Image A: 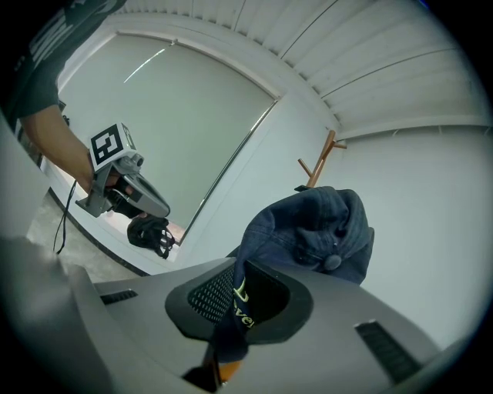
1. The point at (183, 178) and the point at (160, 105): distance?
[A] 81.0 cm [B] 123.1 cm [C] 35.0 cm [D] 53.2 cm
A
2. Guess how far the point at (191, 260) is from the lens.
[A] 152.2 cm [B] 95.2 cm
B
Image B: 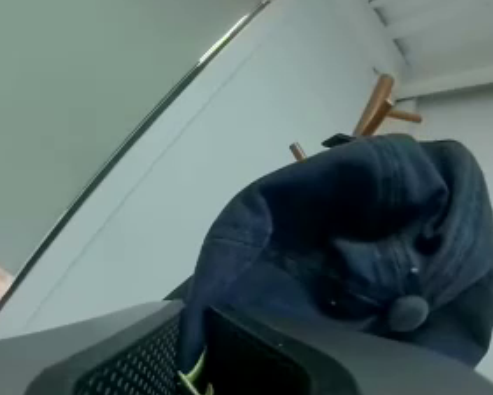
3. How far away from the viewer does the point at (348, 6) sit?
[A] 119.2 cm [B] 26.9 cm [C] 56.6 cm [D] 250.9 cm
A
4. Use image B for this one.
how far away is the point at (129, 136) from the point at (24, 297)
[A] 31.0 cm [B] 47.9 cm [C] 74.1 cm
C
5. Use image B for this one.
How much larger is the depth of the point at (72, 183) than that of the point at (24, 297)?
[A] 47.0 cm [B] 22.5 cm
B
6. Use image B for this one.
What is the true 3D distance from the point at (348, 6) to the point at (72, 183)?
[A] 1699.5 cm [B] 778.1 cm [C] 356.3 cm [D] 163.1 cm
D
